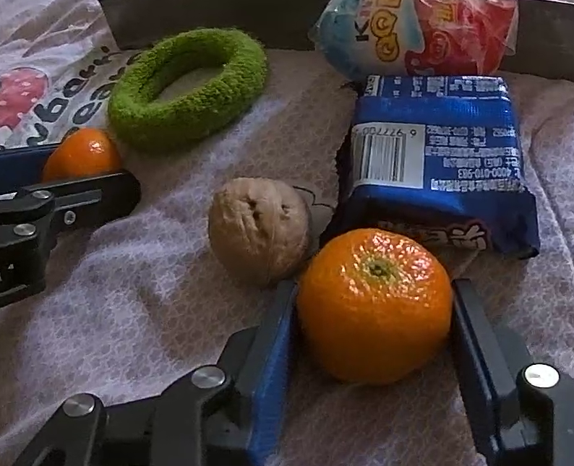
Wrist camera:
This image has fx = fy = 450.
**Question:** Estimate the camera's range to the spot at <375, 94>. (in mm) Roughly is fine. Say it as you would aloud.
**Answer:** one hundred thirty-six millimetres

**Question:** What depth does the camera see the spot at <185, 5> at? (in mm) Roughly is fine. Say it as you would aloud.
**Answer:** two hundred twenty-two millimetres

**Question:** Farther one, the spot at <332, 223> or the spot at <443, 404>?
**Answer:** the spot at <332, 223>

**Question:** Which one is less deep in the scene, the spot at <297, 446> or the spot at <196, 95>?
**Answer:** the spot at <297, 446>

